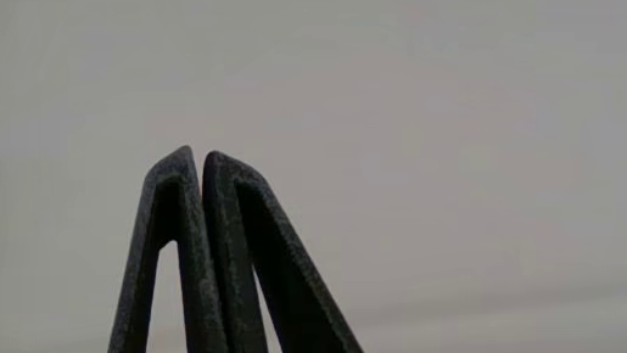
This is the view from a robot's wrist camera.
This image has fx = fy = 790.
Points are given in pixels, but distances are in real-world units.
Prompt: Can you estimate how far the spot at pixel x=5, y=237 is from the spot at pixel x=572, y=138? Tell me briefly.
Response: Estimated: 21.9 cm.

Prompt: Tell me: the spot at pixel x=458, y=297 or the spot at pixel x=605, y=133, which is nearer the camera? Tell me briefly.
Response: The spot at pixel x=458, y=297, I think.

Prompt: Is the spot at pixel x=406, y=79 more distant from the camera than 84 cm? Write 1 for yes and 0 for no.
Response: 0

Prompt: Guess how far the counter at x=341, y=12 is from the lens. Answer in a sentence.
Response: It's about 35.8 cm away.

Prompt: Straight-line distance, the counter at x=341, y=12 to the spot at pixel x=406, y=79? Tell me briefly.
Response: Estimated: 4.6 cm.

Prompt: Which sits closer to the camera, the spot at pixel x=572, y=138 or the spot at pixel x=118, y=233, in this frame? Tell me briefly.
Response: The spot at pixel x=118, y=233, by the look of it.

Prompt: What is the distance between the camera and the spot at pixel x=263, y=118? Tell me briefly.
Response: Around 31.4 cm.

Prompt: Distance, the spot at pixel x=263, y=118 to the spot at pixel x=605, y=133? Tell me briefly.
Response: Somewhere around 13.2 cm.

